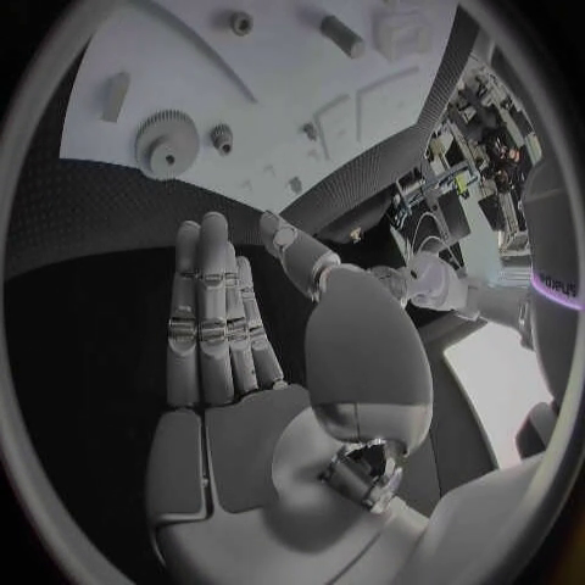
**Pixel (428,201) farther than the gear at (161,143) by?**
755 mm

**Pixel (416,199) farther than pixel (157,205) by?**
790 mm

**Pixel (256,141) farther than pixel (209,133) by?**
41 mm

**Now find how far the gear at (161,143) is from pixel (256,141).**
111 mm

**Would you say pixel (358,199) sits under 800 mm away from the camera?**
Yes

